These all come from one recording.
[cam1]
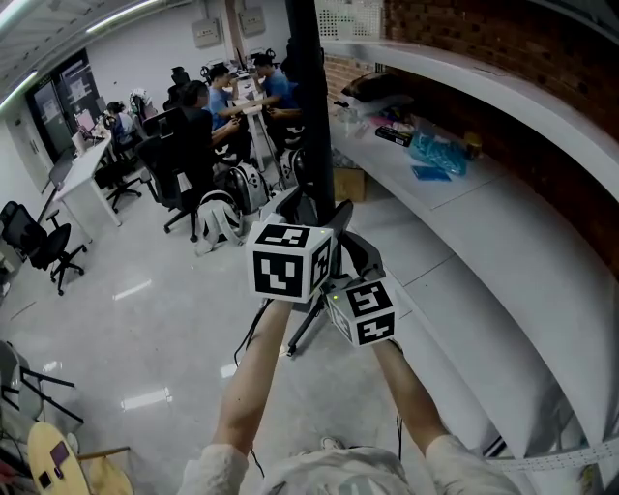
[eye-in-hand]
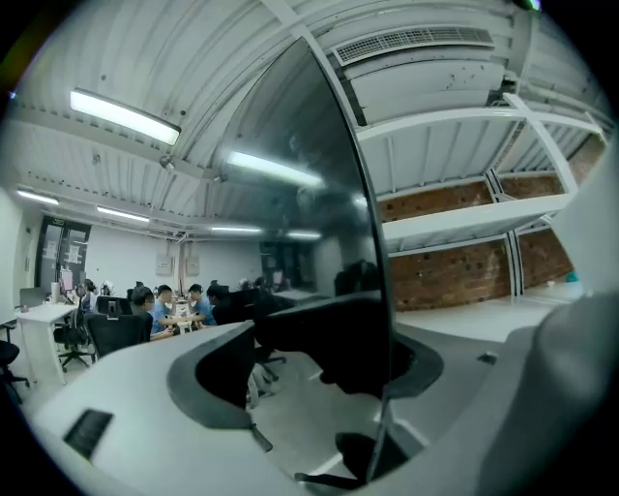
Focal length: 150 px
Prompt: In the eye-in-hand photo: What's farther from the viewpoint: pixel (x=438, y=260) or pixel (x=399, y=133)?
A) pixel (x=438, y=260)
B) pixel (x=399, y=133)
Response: A

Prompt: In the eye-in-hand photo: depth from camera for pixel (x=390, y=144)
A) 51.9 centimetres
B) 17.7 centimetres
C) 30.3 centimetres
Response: A

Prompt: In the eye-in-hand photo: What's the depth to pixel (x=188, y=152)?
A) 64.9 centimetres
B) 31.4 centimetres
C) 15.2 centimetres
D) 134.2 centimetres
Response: D

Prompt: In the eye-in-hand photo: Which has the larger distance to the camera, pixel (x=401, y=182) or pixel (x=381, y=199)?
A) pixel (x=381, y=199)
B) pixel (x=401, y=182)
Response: A

